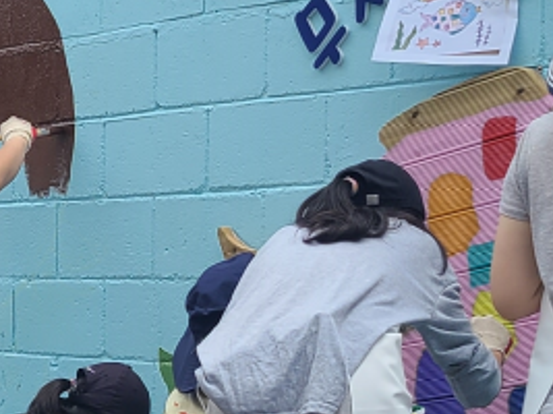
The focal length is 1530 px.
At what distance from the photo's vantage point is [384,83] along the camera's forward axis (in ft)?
13.0

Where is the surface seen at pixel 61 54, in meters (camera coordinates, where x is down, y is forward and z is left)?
(-0.49, 4.88, 0.69)

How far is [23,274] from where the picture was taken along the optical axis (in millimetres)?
4993

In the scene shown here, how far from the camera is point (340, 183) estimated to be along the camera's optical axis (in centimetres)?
316

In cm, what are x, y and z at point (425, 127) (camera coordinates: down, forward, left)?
(-20, 387, -37)

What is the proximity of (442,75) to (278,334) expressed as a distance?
1.15 metres

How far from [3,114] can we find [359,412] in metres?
2.48

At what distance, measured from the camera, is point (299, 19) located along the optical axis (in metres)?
4.16

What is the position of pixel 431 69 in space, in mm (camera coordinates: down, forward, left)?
(-340, 3862, -383)

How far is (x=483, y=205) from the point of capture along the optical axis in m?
3.79

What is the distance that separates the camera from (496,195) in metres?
3.76

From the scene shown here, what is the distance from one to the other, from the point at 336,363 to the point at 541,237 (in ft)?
1.48

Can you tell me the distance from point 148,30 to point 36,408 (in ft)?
4.09

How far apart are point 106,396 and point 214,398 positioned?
3.44 ft

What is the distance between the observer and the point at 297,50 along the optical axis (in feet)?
13.7

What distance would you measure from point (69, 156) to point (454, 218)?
1481mm

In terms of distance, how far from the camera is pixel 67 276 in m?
4.83

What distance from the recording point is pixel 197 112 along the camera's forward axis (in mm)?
4425
